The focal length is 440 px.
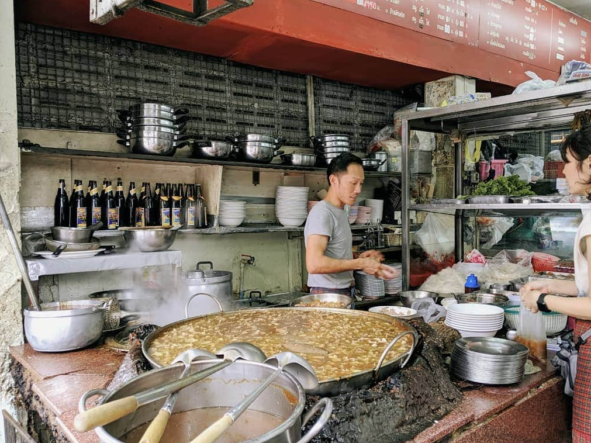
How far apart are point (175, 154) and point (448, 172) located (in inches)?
118

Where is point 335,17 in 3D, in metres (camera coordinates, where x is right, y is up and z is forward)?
(0.35, 1.76, 3.79)

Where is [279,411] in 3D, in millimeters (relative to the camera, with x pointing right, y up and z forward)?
(-41, -480, 1114)

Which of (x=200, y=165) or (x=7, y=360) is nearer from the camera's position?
(x=7, y=360)

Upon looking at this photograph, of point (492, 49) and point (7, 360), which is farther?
point (492, 49)

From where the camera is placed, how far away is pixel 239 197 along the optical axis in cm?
437

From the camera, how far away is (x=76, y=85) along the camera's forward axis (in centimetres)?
340

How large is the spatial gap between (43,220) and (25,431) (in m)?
1.68

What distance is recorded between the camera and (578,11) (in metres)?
5.95

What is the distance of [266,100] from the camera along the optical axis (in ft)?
14.5

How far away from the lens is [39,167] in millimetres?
3295

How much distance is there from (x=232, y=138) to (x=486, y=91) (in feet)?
11.7

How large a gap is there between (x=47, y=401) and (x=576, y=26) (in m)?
7.25

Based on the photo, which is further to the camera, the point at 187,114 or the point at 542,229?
the point at 542,229

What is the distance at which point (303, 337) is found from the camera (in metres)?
2.04

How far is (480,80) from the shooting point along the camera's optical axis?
16.7 feet

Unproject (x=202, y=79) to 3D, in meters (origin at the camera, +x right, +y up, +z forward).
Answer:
(-0.85, 1.30, 4.02)

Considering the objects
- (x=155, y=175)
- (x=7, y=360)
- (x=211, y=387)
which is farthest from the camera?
(x=155, y=175)

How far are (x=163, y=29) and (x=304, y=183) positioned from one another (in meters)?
2.09

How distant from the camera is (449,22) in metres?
4.63

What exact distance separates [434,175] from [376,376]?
4043 mm

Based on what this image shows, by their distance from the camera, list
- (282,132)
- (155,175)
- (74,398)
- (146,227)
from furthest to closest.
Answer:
(282,132), (155,175), (146,227), (74,398)

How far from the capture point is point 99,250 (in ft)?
9.66
